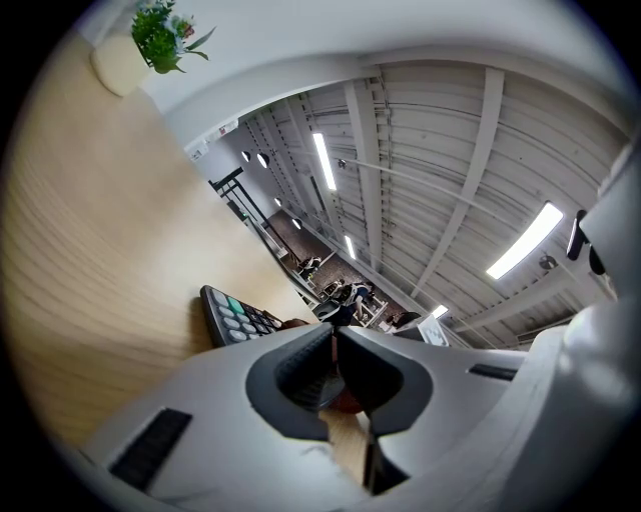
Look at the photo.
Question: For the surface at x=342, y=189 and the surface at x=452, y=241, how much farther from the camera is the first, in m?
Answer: 1.61 metres

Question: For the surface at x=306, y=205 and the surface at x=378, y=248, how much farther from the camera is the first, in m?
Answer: 0.80 metres

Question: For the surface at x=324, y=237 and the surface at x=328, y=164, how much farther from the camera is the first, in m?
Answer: 2.94 metres

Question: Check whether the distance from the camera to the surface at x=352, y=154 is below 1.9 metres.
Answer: nope

